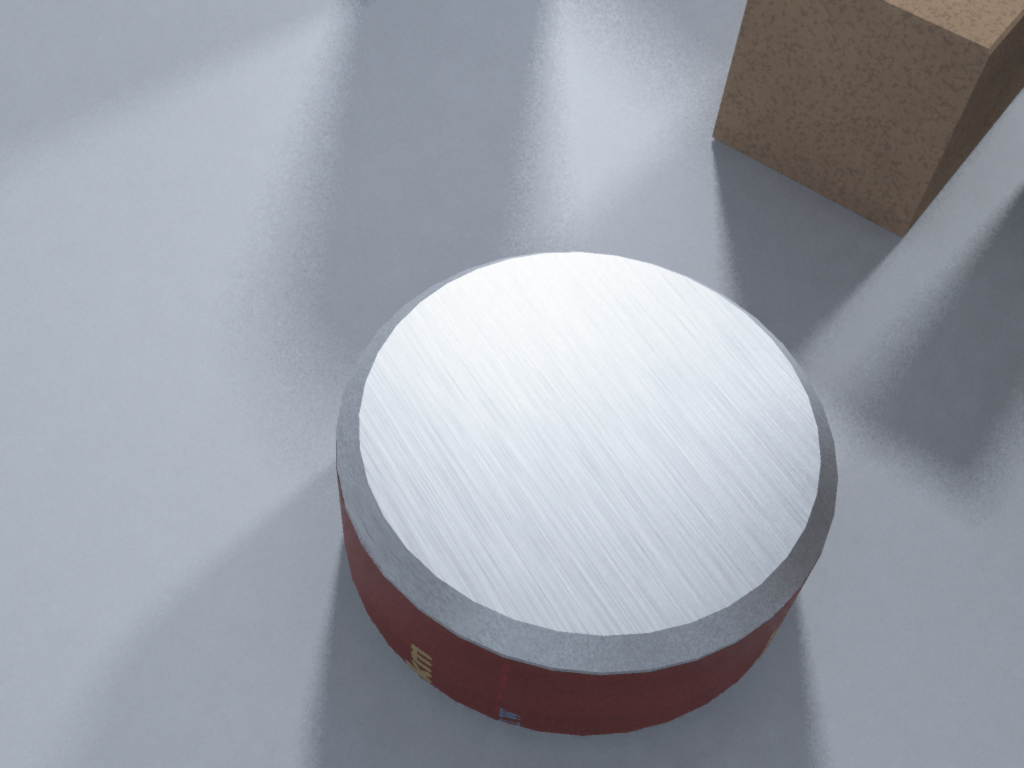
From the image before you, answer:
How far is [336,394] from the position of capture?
237 mm

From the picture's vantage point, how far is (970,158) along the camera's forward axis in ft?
0.962

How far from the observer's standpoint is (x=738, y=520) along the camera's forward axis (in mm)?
184

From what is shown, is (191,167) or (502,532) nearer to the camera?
(502,532)

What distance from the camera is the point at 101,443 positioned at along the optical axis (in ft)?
0.744

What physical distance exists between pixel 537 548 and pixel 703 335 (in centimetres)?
5.3

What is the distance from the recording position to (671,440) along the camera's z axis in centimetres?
19.3

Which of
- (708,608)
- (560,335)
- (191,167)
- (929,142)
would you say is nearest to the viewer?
(708,608)

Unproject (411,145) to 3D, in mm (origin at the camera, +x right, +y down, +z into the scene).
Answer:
(-24, -58, 283)

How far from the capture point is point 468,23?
314 millimetres

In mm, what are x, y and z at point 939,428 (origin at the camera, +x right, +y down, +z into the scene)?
(89, 9, 242)

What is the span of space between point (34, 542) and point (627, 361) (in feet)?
0.371

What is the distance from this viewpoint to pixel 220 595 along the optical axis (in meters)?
0.209

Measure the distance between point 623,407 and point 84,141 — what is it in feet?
0.518

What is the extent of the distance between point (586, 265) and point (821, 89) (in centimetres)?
8.5

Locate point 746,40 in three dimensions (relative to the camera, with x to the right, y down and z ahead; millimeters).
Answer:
(54, -79, 266)

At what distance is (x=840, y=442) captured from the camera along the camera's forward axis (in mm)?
238

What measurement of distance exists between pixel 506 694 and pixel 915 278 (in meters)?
0.145

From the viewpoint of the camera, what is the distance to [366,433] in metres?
0.190

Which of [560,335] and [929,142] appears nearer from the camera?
[560,335]

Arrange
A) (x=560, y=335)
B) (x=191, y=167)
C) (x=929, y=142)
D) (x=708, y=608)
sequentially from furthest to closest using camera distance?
(x=191, y=167) → (x=929, y=142) → (x=560, y=335) → (x=708, y=608)

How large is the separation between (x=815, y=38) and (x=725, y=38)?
6.6 cm

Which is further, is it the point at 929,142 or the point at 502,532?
the point at 929,142
